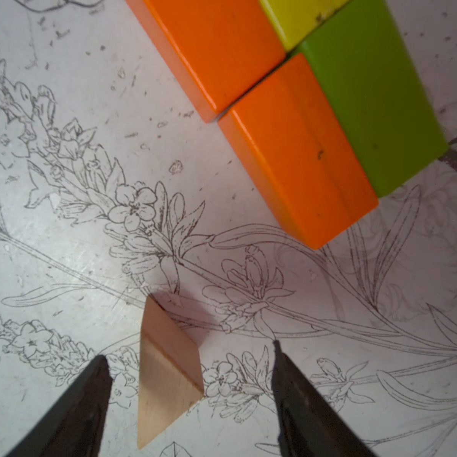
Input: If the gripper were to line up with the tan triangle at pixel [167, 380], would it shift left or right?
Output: Left
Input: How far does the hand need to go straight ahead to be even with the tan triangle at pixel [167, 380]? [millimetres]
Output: 7 mm
